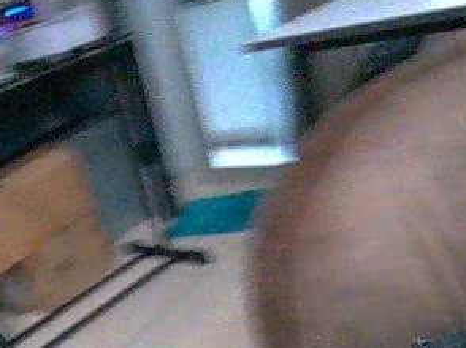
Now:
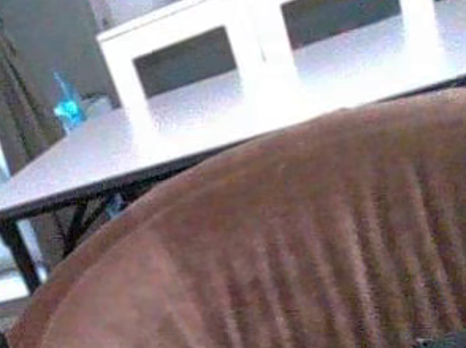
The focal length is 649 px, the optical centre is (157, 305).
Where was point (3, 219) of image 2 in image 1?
[303, 44]
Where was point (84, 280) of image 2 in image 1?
[397, 99]
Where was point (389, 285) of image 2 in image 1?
out of view
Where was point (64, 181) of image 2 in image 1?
[371, 15]
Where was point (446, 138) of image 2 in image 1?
out of view
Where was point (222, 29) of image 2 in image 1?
out of view
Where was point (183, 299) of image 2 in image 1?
out of view
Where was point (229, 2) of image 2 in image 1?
out of view
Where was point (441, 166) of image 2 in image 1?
out of view
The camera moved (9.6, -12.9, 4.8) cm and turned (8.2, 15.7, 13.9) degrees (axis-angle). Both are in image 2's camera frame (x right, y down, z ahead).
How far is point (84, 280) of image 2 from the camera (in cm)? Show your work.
In image 1: (397, 99)
Lens distortion: small
Without the rotation = (397, 99) rotated by (-8.2, -15.7, -13.9) degrees = (165, 178)
Disparity in y = 178 - 280 = -102 px
Pixels from centre = 178 - 305 = -127 px
Depth = (focal length * move down - pixels from centre * move ahead) / disparity = (649 * (-12.9) - (-127) * 4.8) / (-102) = (-8372.1 - (-609.6)) / (-102) = -7762.5 / (-102) = 76.1 cm
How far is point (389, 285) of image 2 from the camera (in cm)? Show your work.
In image 1: out of view, so can't triangulate
Depth: about 69.5 cm
